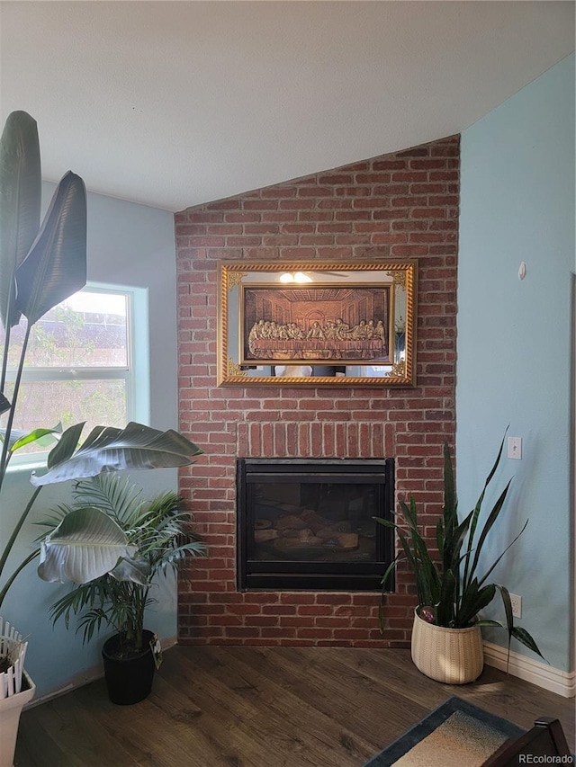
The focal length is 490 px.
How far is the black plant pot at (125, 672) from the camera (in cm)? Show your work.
Opposite edges: (123, 633), (123, 705)
Actual size ≈ 32.7 cm
Size in pixels = 705 - 633 = 72 px
Depth = focal length × actual size / size in pixels = 490 × 32.7 / 72 = 222.5 cm
